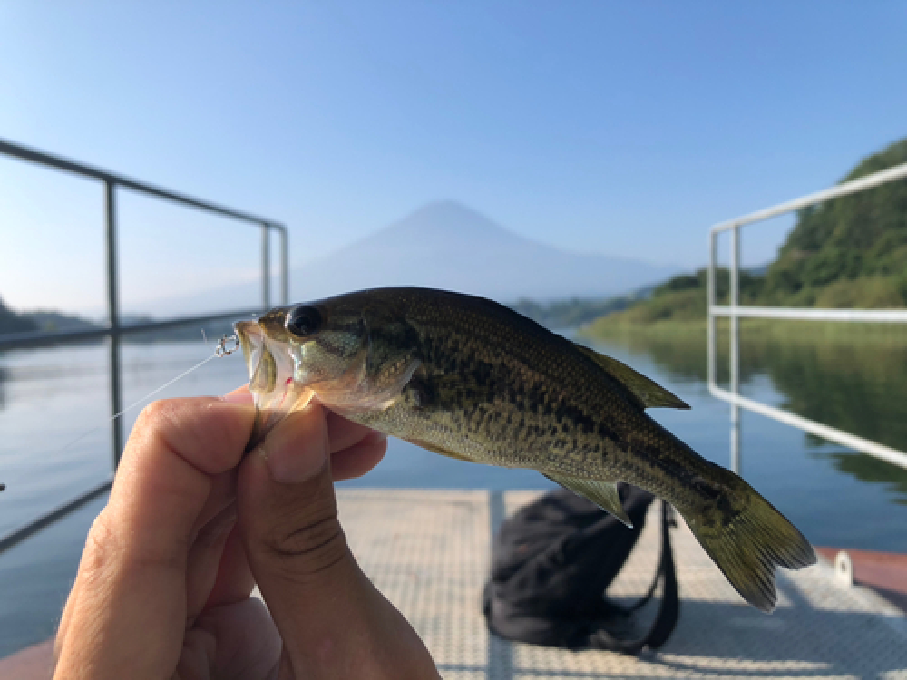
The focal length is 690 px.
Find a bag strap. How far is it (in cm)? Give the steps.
Pixel: (664, 606)
Edge pixels: (630, 653), (670, 506)
Span in the image = sqrt((670 - 630)^2 + (653 - 506)^2) = 152 px
Actual span ≈ 28.7 cm
Depth = focal length * actual span / span in the image = 690 * 28.7 / 152 = 130.3 cm
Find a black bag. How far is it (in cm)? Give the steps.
Pixel: (574, 575)
Edge pixels: (492, 573), (675, 579)
Span in the image = sqrt((675 - 492)^2 + (579 - 573)^2) = 183 px
Actual span ≈ 36.8 cm
Depth = focal length * actual span / span in the image = 690 * 36.8 / 183 = 138.8 cm
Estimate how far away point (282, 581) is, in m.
0.620
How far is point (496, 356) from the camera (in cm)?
63.9
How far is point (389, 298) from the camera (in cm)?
67.1
